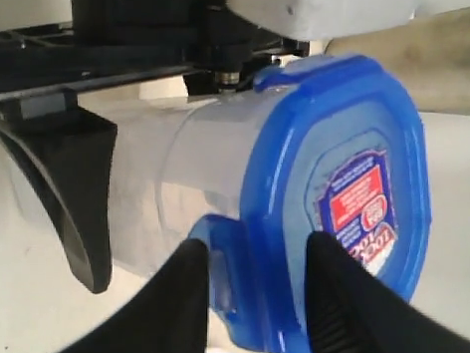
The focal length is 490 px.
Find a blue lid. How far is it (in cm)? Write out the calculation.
Location: (318, 134)
Opposite edges: (264, 351), (383, 70)
Size in pixels = √((383 - 264)² + (351 - 70)²) = 305 px
Physical size ≈ 8.1 cm
Distance from the camera = focal length × physical size / size in pixels = 490 × 8.1 / 305 = 13.0 cm
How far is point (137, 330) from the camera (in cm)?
7.4
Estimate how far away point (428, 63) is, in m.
0.375
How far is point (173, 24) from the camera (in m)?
0.135
